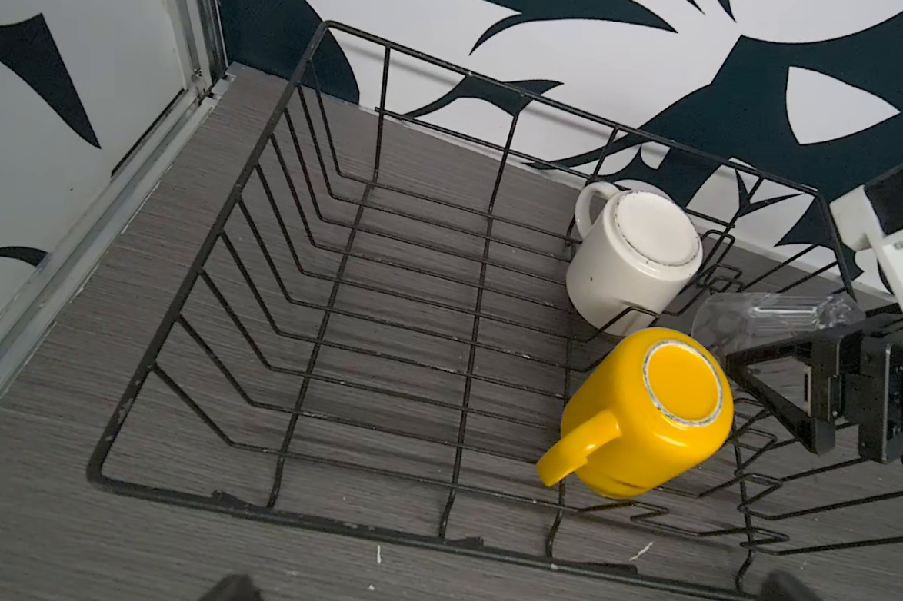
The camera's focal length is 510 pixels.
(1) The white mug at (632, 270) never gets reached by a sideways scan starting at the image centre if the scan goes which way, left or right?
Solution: left
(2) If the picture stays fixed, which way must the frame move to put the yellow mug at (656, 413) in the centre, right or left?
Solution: right
